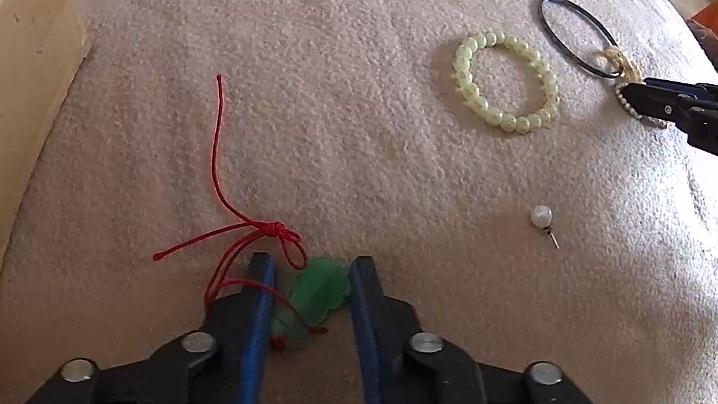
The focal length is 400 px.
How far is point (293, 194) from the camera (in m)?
0.133
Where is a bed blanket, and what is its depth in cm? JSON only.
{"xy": [373, 17], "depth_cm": 17.7}
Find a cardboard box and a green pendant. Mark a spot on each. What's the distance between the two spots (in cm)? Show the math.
Cardboard box: pixel (4, 95), depth ≈ 9.4 cm
Green pendant: pixel (321, 292), depth ≈ 11.4 cm
Gap in the image plane ≈ 11.3 cm
Depth gap = 11.4 - 9.4 = 2.0 cm
Distance = √(gap in the image plane² + depth gap²) = √(11.3² + 2.0²) = 11.5 cm
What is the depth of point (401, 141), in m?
0.148
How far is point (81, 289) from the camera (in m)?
0.109
